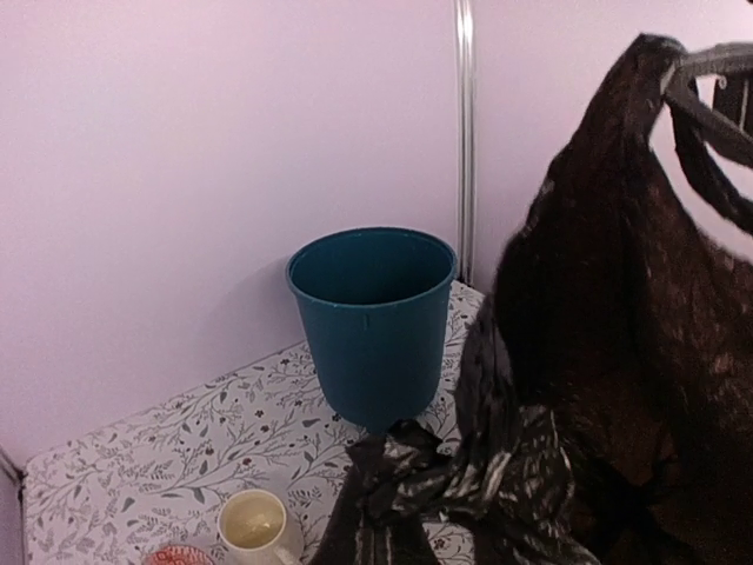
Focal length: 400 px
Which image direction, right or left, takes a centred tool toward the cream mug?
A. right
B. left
B.
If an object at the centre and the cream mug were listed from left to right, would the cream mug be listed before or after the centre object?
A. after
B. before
B.
